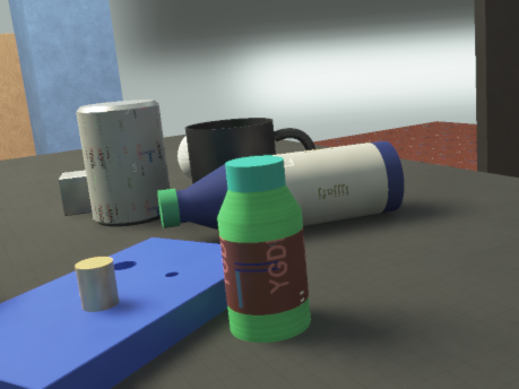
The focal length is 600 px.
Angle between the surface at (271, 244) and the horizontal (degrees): 89
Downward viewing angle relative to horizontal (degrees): 13
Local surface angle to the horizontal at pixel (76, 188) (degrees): 90
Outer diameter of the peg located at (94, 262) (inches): 0.8
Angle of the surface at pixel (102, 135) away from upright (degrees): 0
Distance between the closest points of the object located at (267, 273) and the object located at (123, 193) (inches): 9.5
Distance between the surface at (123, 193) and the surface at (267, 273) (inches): 11.3
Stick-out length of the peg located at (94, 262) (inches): 0.9
